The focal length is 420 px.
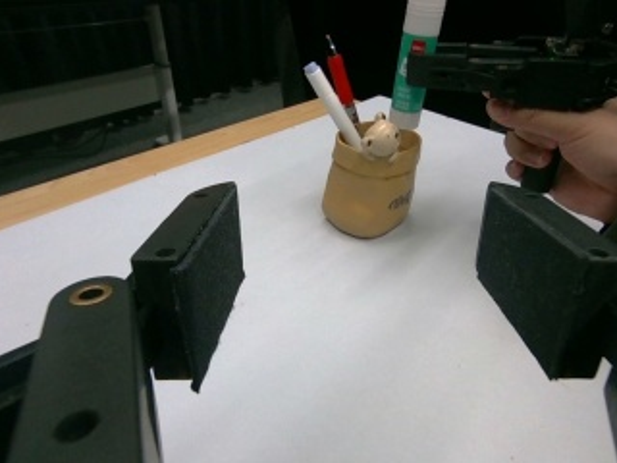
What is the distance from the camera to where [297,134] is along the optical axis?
56.0cm

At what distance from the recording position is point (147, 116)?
2.326 meters

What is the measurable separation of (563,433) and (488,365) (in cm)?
5.2

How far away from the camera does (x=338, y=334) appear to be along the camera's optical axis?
0.278 meters

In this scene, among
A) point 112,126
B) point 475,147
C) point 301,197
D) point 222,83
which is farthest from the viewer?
point 222,83

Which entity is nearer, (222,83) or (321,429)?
(321,429)

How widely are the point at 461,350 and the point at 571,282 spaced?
21.0 centimetres

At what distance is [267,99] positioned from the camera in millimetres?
2607

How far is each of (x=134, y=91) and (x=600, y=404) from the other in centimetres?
192.2

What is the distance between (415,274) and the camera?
1.067 ft

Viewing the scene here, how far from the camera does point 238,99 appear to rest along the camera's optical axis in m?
2.605

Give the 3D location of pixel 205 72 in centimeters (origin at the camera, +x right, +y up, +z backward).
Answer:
(-59.1, 91.6, -244.0)

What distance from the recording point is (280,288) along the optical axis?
0.314m

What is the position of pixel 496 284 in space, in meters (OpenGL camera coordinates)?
(0.047, -0.013, -0.102)

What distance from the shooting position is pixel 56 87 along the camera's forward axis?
1629 millimetres

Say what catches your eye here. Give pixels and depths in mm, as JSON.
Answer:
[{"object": "glue stick", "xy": [407, 93], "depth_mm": 317}, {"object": "cup", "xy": [367, 190], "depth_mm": 339}]

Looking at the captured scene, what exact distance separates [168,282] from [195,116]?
2.443 meters

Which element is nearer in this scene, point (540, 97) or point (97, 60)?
point (540, 97)
